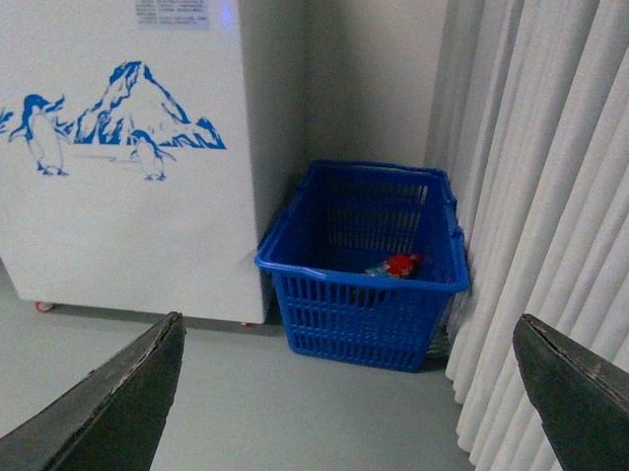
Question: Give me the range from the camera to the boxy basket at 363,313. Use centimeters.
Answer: 74.4cm

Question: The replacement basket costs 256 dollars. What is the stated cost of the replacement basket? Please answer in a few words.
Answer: 256 dollars

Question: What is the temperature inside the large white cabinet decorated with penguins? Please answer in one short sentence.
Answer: The temperature inside the cabinet cannot be determined from the photo.

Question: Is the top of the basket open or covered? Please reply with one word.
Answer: Open

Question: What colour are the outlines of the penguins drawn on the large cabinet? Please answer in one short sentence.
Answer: The outlines of the penguins are blue.

